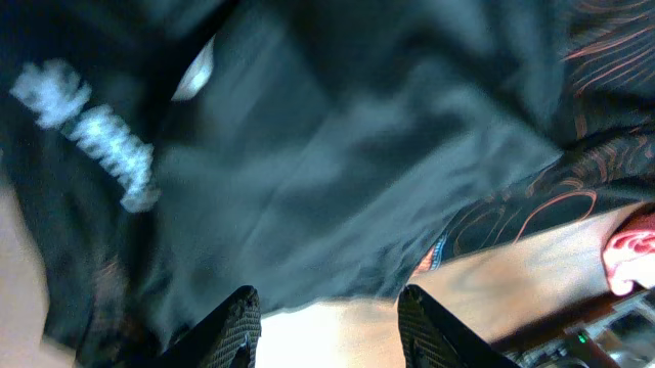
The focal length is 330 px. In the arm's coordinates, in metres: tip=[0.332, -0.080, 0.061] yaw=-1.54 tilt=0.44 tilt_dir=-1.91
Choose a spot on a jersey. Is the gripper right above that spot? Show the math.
Jersey: pixel (338, 153)
Going straight down, the gripper lands at: (264, 176)
Gap right in the picture ≈ 0.036 m
Gap up in the picture ≈ 0.004 m
Picture right, in the arm's axes = (cos(yaw), sin(yaw)) = (cos(-1.54), sin(-1.54)) = (0.031, -1.000)
Picture up, in the arm's axes = (-sin(yaw), cos(yaw)) = (1.000, 0.031)
Move = gap right × picture right + gap up × picture up = 0.036 × (0.031, -1.000) + 0.004 × (1.000, 0.031) = (0.005, -0.036) m
Target = tip + move = (0.332, -0.080) + (0.005, -0.036) = (0.337, -0.116) m
Length of the move = √(0.005² + (-0.036)²) = 0.036 m
Lined up (within 0.02 m)? 0.036 ≥ 0.02, so no
